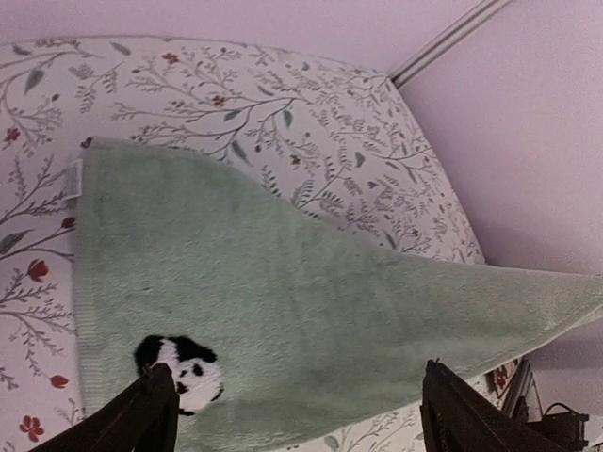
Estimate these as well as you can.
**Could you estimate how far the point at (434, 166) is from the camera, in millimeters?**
Around 587 millimeters

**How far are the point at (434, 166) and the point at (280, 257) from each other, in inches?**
Around 17.1 inches

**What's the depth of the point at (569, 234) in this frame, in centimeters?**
Around 48.1 centimeters

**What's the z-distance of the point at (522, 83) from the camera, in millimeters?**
Around 485 millimeters

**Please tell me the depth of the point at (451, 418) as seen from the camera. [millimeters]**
Around 72 millimeters

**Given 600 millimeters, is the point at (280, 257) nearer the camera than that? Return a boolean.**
True

